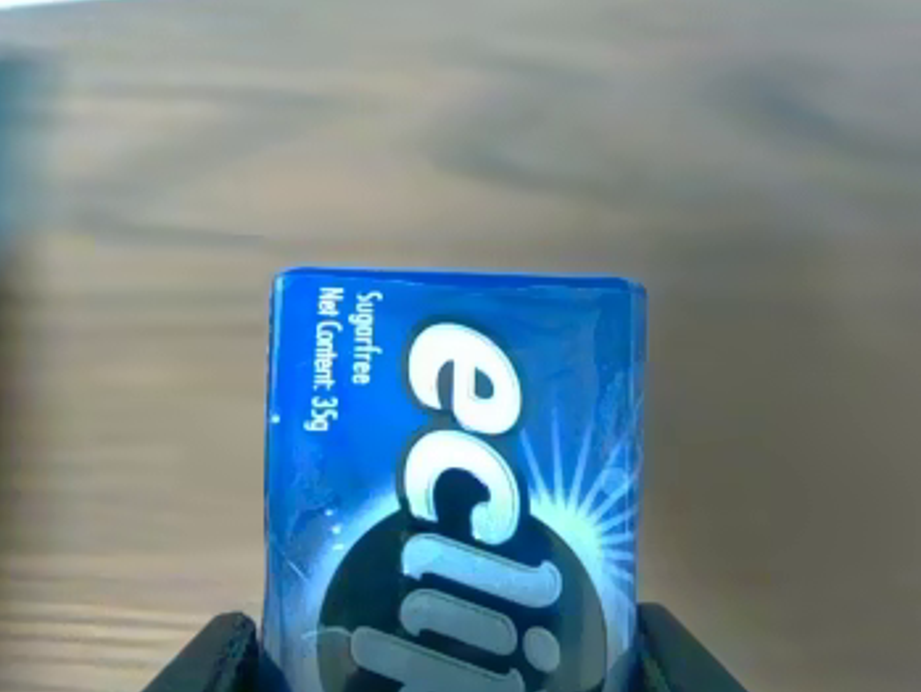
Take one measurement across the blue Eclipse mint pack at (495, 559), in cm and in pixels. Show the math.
True size ≈ 3.3 cm
Edges: (266, 558), (630, 560)
Apparent size = √((630 - 266)² + (560 - 558)²) = 364 px
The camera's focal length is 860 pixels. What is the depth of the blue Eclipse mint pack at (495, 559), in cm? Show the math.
Depth = focal length · true size / apparent size = 860 · 3.3 / 364 = 7.8 cm
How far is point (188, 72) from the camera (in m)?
0.322
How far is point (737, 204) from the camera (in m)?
0.261
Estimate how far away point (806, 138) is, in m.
0.266
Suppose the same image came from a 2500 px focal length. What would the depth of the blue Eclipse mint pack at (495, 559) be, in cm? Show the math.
Depth = focal length · true size / apparent size = 2500 · 3.3 / 364 = 22.7 cm
